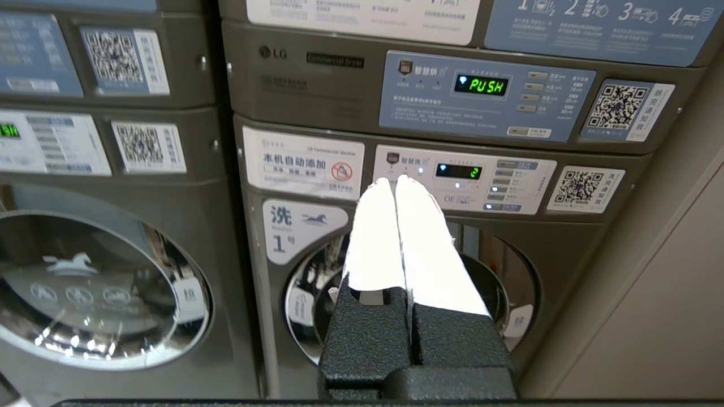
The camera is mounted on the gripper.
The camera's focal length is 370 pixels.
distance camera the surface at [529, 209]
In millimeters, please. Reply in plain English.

The surface at [529, 209] sits about 615mm away.

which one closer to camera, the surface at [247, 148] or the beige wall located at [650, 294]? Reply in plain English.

The surface at [247, 148] is the nearer one.

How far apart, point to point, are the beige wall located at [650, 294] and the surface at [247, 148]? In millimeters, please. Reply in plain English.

~829mm

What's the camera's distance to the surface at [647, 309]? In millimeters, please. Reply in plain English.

Its depth is about 771mm.

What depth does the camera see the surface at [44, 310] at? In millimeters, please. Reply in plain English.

Estimated at 801mm.

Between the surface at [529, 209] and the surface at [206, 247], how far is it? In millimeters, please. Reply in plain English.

Straight line: 595mm.

